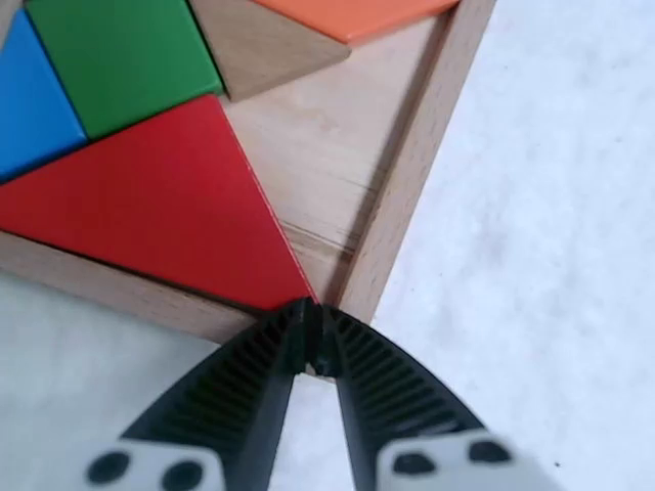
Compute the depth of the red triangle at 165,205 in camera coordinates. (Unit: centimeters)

roughly 12.3 cm

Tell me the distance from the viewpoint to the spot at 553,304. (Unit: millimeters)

roughly 150 mm

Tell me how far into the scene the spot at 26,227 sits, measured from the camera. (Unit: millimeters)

roughly 118 mm

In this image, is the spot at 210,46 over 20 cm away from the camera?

no

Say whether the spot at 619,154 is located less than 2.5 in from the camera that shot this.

no

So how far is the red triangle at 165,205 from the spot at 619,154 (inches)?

roughly 5.6 in

